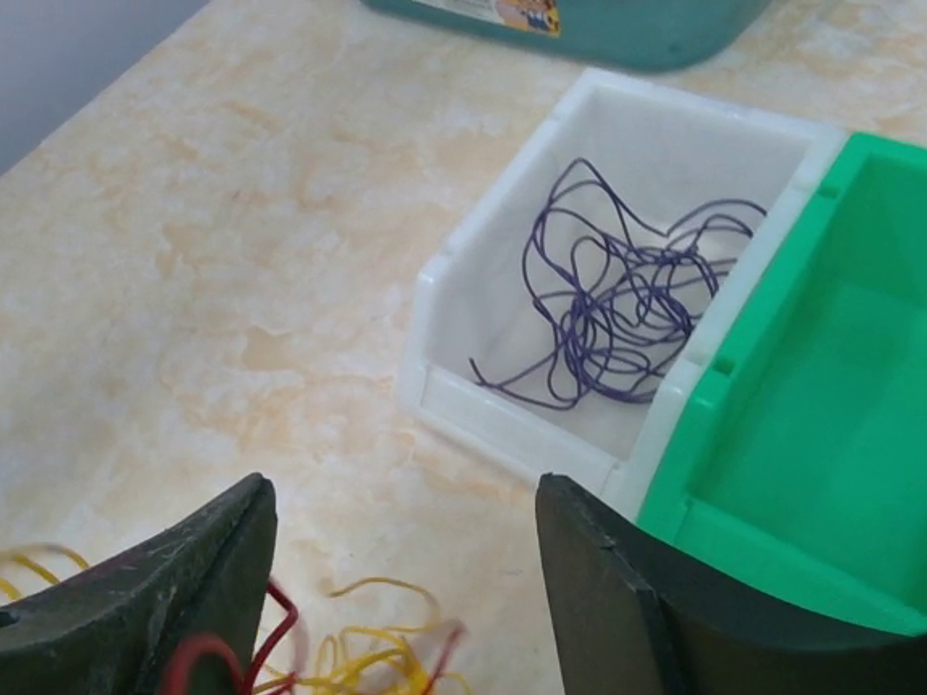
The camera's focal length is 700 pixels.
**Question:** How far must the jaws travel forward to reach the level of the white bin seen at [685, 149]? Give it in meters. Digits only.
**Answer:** 0.211

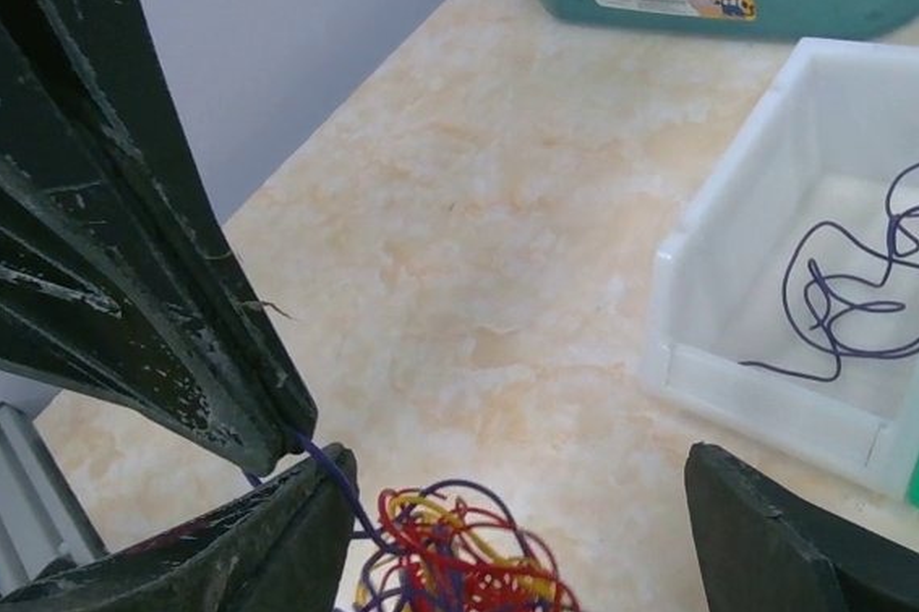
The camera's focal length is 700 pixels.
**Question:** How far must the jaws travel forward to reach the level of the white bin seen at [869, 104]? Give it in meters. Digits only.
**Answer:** 0.225

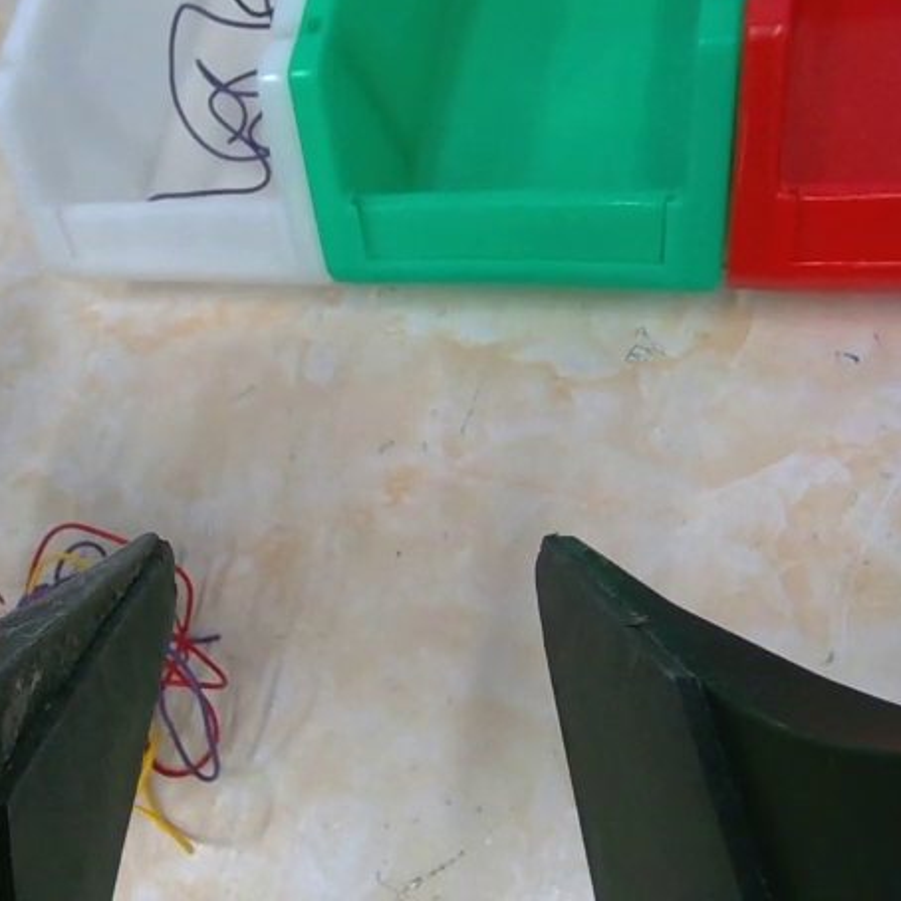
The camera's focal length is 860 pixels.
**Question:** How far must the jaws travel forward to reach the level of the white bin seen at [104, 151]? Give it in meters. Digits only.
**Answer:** 0.220

